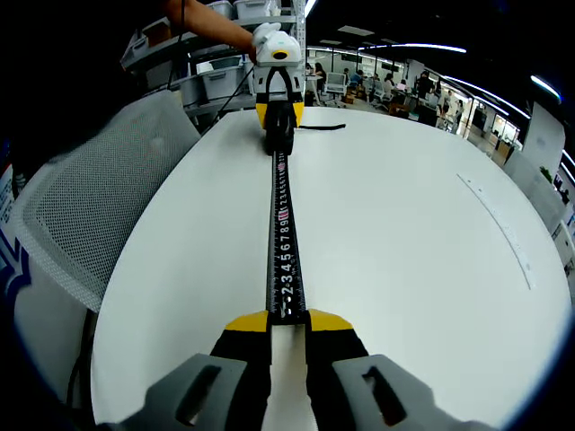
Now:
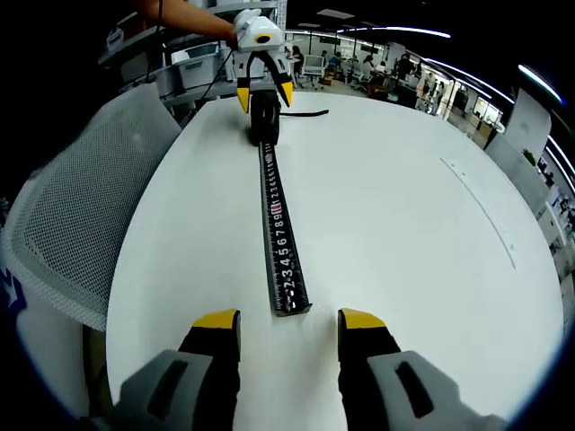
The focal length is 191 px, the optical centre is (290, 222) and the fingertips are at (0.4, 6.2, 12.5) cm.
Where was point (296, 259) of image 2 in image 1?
[297, 264]
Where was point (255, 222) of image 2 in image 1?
[261, 227]
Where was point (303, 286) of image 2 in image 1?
[301, 293]
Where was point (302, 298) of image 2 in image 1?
[299, 305]
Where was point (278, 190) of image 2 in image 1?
[286, 197]
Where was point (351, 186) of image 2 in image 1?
[362, 197]
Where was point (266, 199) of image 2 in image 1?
[274, 206]
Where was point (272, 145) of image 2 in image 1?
[286, 155]
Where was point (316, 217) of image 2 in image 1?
[323, 226]
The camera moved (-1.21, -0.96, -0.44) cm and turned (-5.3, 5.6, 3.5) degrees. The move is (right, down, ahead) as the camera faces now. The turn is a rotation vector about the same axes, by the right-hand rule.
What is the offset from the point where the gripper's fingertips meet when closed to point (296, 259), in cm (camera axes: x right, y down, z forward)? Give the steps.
Match in image 1: (297, 264)
Lens distortion: small
Without the rotation = (297, 264) rotated by (5.3, -5.6, -3.5) degrees = (280, 246)
Parallax in x = 280 − 296 = -16 px
Pixels from centre = 280 − 290 = -10 px
Depth = (focal length × move right − pixels from centre × move ahead) / parallax = (191 × (-1.21) − (-10) × (-0.44)) / (-16) = (-231.11 − 4.4) / (-16) = -235.51 / (-16) = 14.7 cm
Right of the camera = (x − centre x) × depth / focal length = (296 − 290) × 14.7 / 191 = 0.5 cm
Down from the camera = (y − centre y) × depth / focal length = (259 − 222) × 14.7 / 191 = 2.8 cm
Offset = (right, down, depth) − fingertips = (0.5, 2.8, 14.7) − (0.4, 6.2, 12.5) = (0.1, -3.4, 2.2) cm
Between the fingers? no
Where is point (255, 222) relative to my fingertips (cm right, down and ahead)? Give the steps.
Match in image 1: (261, 227)
Lens distortion: small
Without the rotation = (261, 227) rotated by (5.3, -5.6, -3.5) degrees = (241, 212)
Parallax in x = 241 − 255 = -14 px
Pixels from centre = 241 − 290 = -49 px
Depth = (focal length × move right − pixels from centre × move ahead) / parallax = (191 × (-1.21) − (-49) × (-0.44)) / (-14) = (-231.11 − 21.56) / (-14) = -252.67 / (-14) = 18.0 cm
Right of the camera = (x − centre x) × depth / focal length = (255 − 290) × 18.0 / 191 = -3.3 cm
Down from the camera = (y − centre y) × depth / focal length = (222 − 222) × 18.0 / 191 = 0.0 cm
Offset = (right, down, depth) − fingertips = (-3.3, 0.0, 18.0) − (0.4, 6.2, 12.5) = (-3.7, -6.2, 5.5) cm
Between the fingers? no
